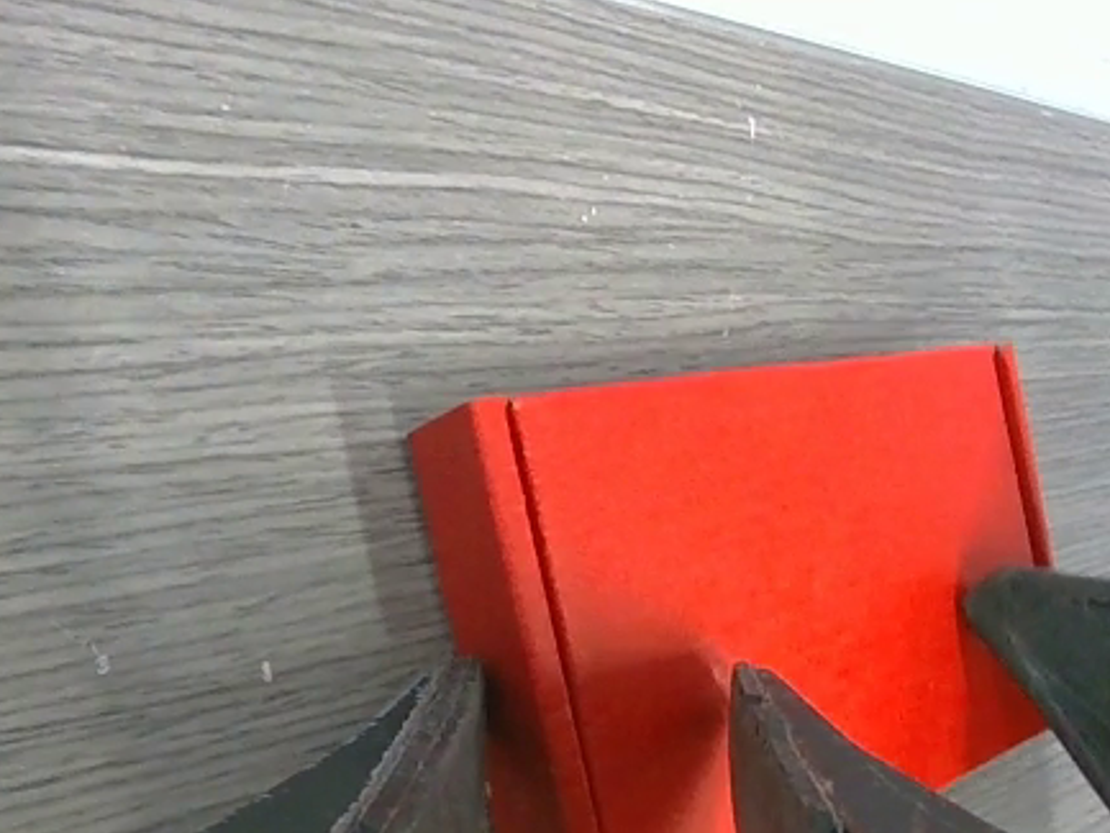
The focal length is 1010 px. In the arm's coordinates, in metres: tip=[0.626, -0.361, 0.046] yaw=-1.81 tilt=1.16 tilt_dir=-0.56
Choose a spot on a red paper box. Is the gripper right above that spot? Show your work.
Red paper box: at (637, 536)
Spot straight below the gripper: (608, 684)
Offset right in the picture ≈ 0.000 m
Offset up in the picture ≈ 0.022 m
Picture right, in the arm's axes = (cos(yaw), sin(yaw)) = (cos(-1.81), sin(-1.81)) = (-0.237, -0.972)
Picture up, in the arm's axes = (-sin(yaw), cos(yaw)) = (0.972, -0.237)
Move = offset right × picture right + offset up × picture up = 0.000 × (-0.237, -0.972) + 0.022 × (0.972, -0.237) = (0.021, -0.005) m
New position = tip + move = (0.626, -0.361) + (0.021, -0.005) = (0.647, -0.366) m
Length of the move = √(0.021² + (-0.005)²) = 0.022 m
Lined up (within 0.02 m)? 0.022 ≥ 0.02, so no
